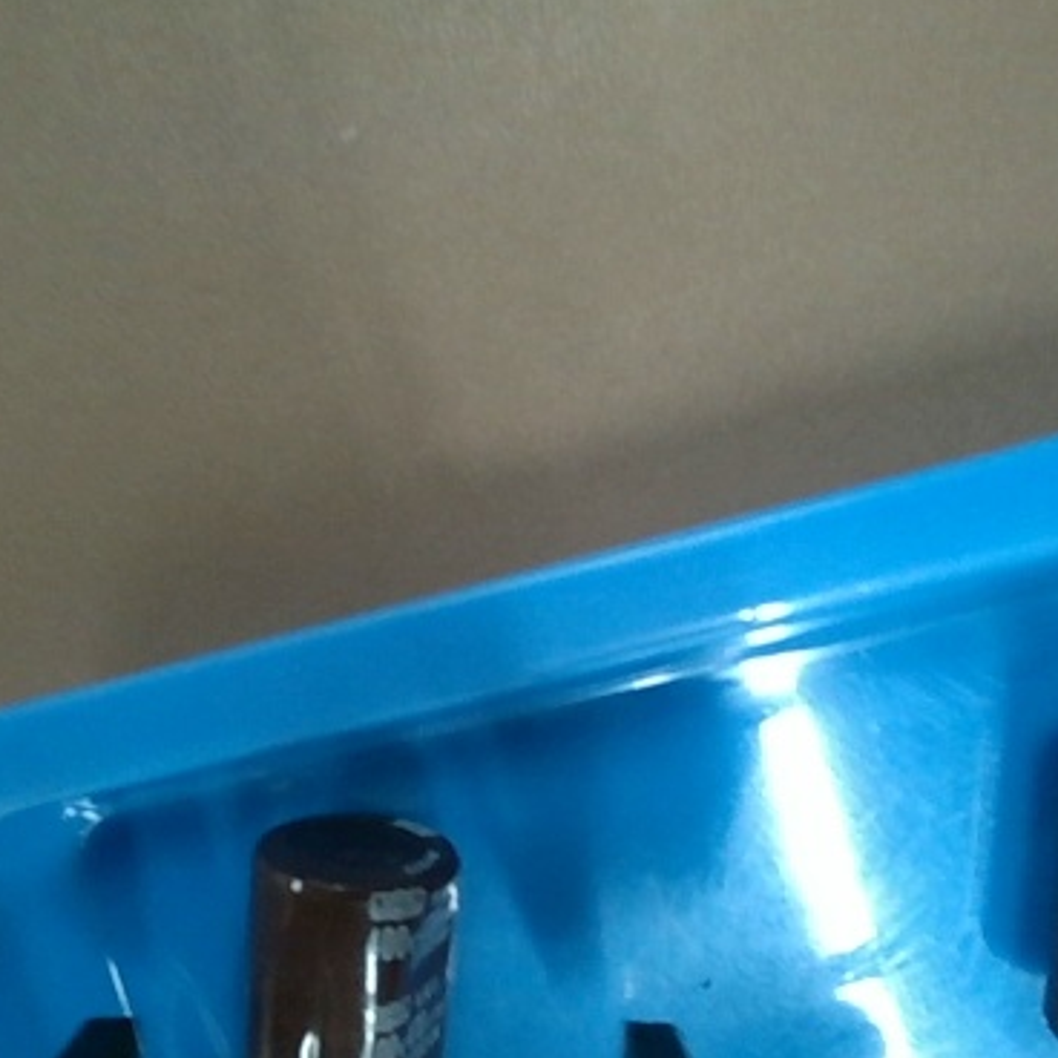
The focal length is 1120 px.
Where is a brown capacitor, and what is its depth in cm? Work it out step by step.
Pixel: (357, 1045)
Edges: (248, 1042), (444, 1046)
Size in pixels = sqrt((444 - 248)^2 + (1046 - 1042)^2) = 196 px
True size: about 2.8 cm
Distance from the camera = focal length * true size / size in pixels = 1120 * 2.8 / 196 = 16.0 cm
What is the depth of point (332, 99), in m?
0.154
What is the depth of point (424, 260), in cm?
15.8
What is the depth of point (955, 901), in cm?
17.0
